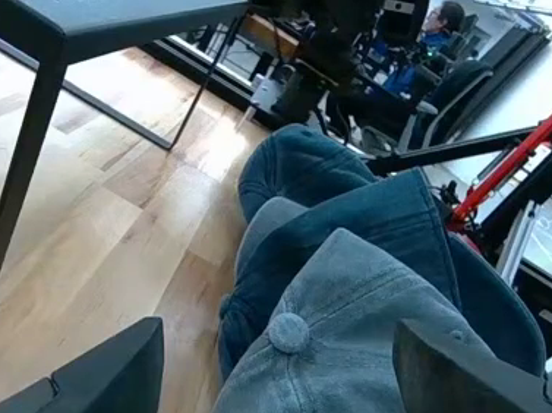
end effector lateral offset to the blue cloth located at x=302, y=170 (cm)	5 right
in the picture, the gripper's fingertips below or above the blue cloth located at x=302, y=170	below
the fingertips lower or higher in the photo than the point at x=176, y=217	lower
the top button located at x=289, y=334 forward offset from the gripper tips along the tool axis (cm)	6
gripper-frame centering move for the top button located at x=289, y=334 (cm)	1 right, 3 down
